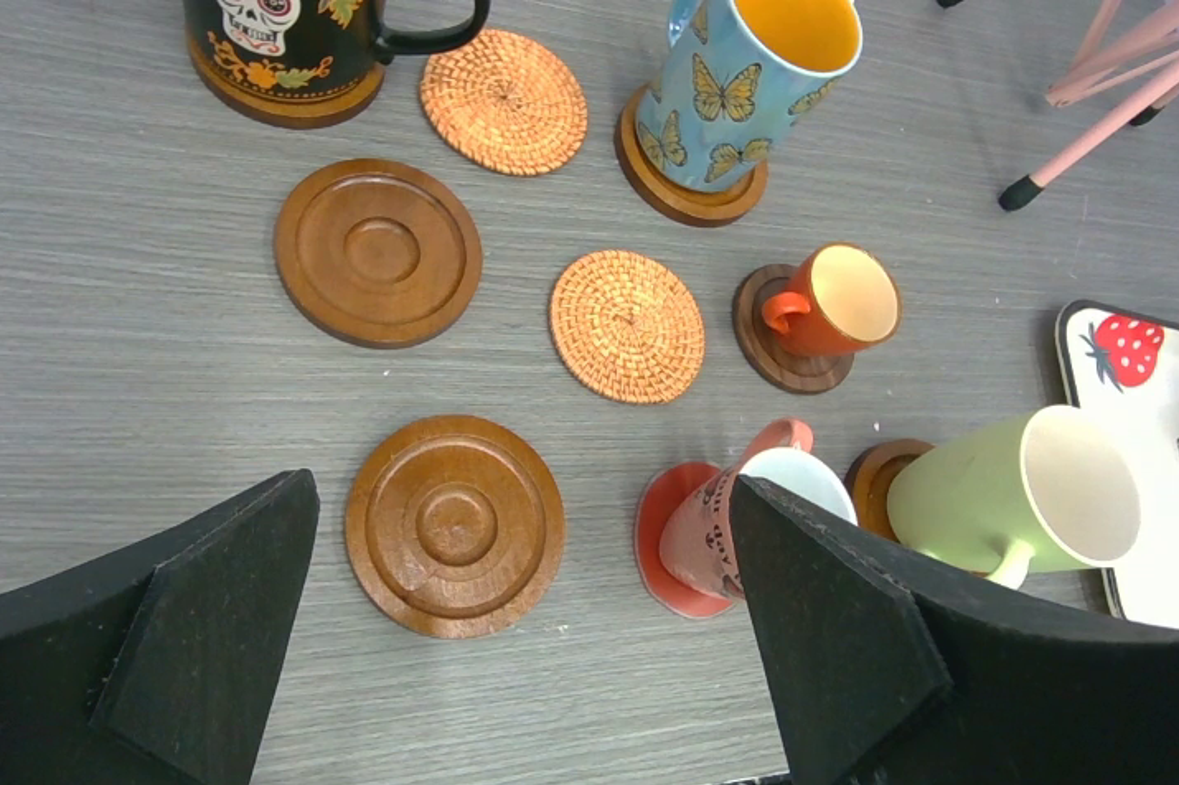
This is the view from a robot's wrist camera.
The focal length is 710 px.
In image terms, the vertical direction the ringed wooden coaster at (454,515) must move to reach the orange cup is up.
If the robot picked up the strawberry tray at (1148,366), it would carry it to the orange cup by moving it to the left in the frame.
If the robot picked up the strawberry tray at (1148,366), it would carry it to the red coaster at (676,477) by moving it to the left in the frame.
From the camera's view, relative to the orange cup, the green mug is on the right.
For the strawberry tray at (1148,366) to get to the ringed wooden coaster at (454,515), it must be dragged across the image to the left.
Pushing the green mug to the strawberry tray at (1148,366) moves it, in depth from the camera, farther
